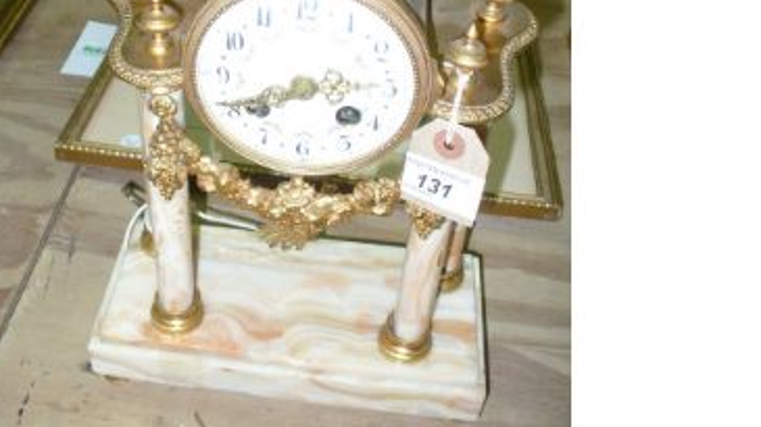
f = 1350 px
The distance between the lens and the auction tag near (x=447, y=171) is 21.1 in.
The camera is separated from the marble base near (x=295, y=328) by 25.4 in.
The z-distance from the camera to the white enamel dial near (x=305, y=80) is 20.9 in.
